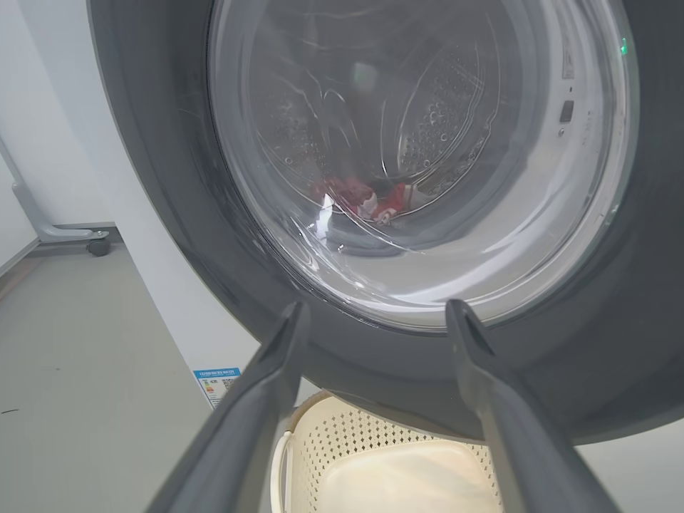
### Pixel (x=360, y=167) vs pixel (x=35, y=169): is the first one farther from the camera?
no

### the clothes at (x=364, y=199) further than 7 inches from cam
yes

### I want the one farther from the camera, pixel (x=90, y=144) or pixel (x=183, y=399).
pixel (x=183, y=399)

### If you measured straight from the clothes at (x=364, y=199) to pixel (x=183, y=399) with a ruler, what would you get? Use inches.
17.8 inches

